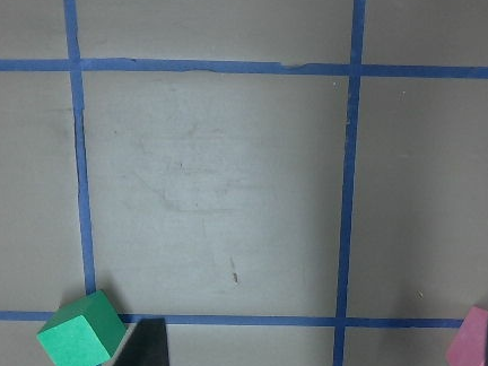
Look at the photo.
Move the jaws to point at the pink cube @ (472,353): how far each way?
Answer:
Roughly 151 mm right and 167 mm down.
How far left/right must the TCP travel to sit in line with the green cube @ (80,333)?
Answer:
About 197 mm left, I think.
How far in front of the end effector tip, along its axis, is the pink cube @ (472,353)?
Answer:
Close to 299 mm.
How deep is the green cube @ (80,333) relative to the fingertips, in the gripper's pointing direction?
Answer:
271 mm ahead.
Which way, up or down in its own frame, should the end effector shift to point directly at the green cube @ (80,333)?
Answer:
It's down in the gripper's frame.
